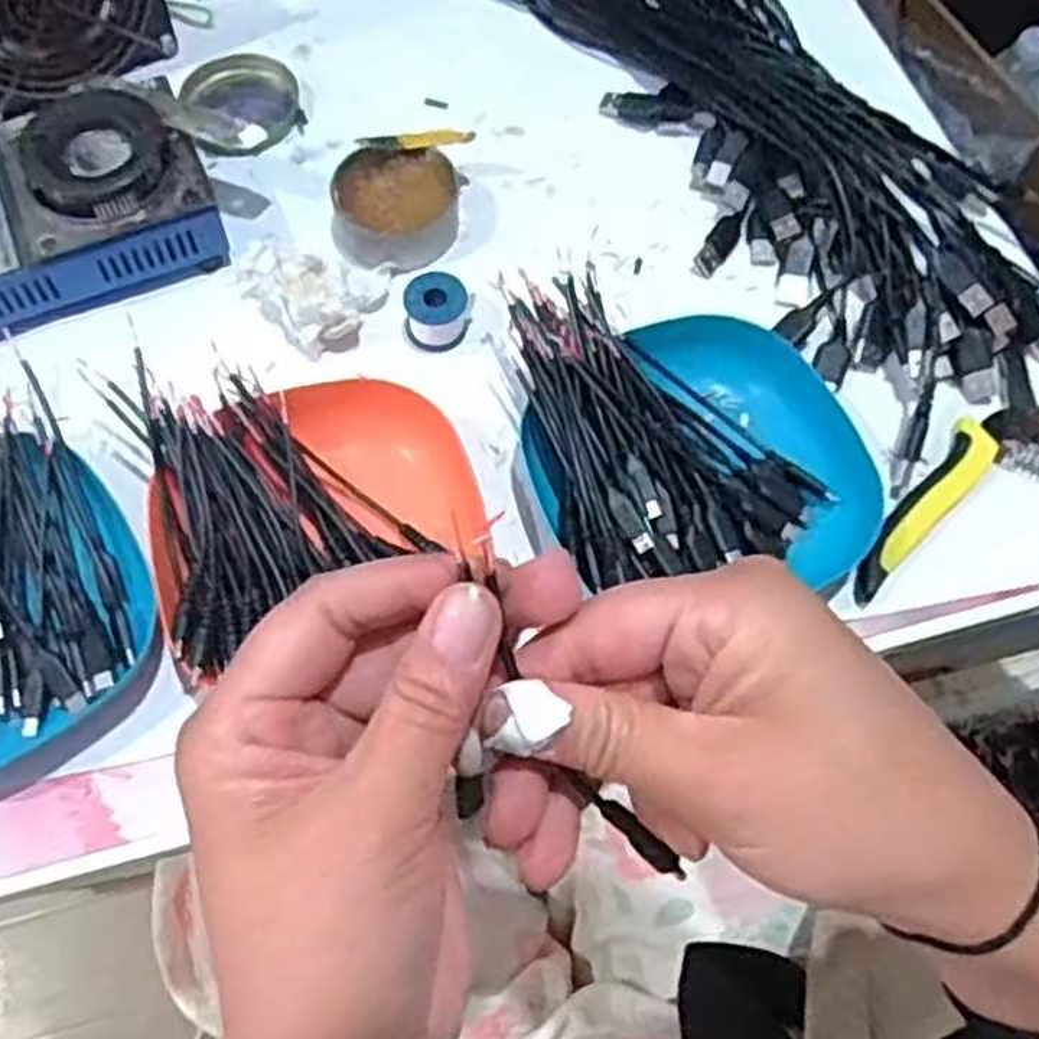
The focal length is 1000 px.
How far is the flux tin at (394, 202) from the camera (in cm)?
51.4
